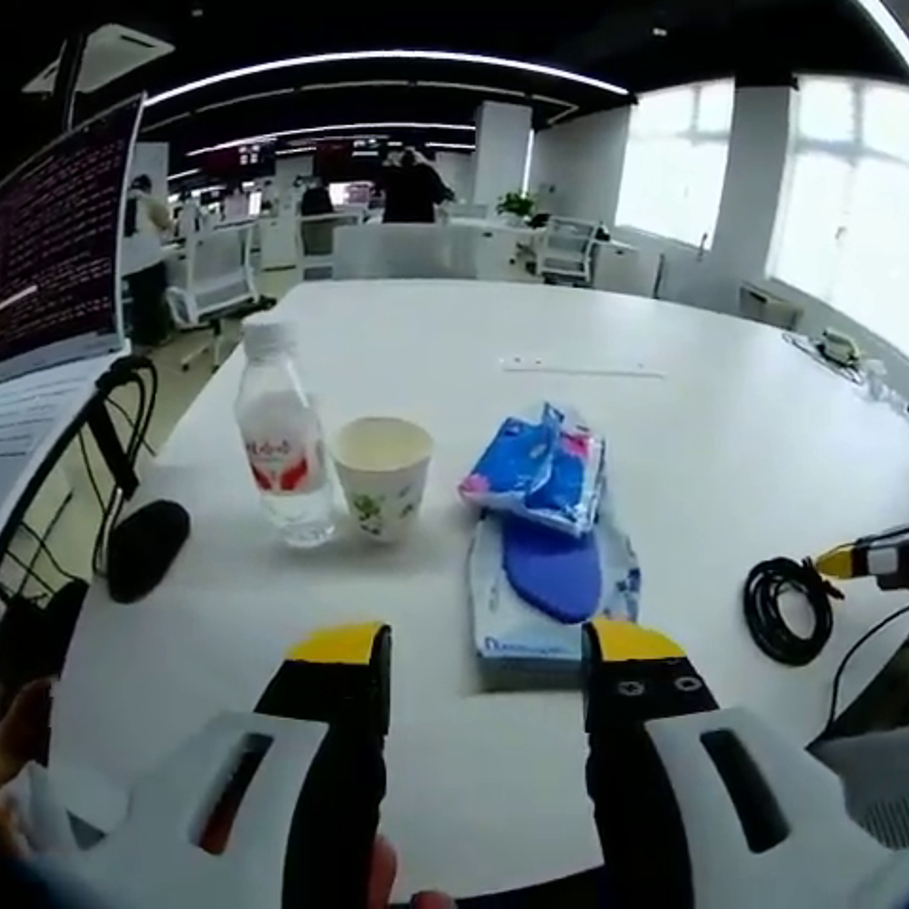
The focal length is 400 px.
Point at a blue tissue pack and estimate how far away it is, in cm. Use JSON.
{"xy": [540, 468], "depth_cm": 32.3}
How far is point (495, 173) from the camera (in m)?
4.966
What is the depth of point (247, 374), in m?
0.208
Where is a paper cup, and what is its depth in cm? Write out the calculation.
Pixel: (381, 453)
Opposite edges: (365, 534), (388, 417)
Apparent span = √((388 - 365)² + (534 - 417)²) = 119 px
Real span ≈ 8.9 cm
Depth = focal length × real span / apparent span = 400 × 8.9 / 119 = 29.9 cm
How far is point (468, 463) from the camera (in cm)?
39.4
